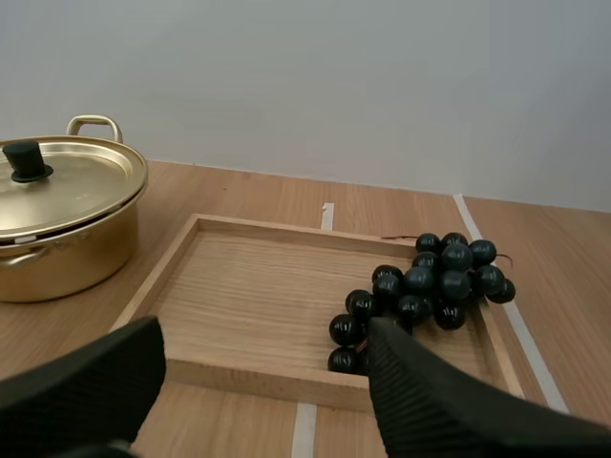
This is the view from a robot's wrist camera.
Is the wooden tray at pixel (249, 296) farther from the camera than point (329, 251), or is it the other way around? Farther: point (329, 251)
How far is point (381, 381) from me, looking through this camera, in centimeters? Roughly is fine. 10 cm from the camera.
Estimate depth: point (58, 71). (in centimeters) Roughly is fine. 45 cm.
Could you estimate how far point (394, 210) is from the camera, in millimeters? Approximately 440 mm.
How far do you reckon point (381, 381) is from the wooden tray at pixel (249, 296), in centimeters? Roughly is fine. Estimated: 21 cm.
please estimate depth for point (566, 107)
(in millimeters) It's roughly 412 mm from the lens.
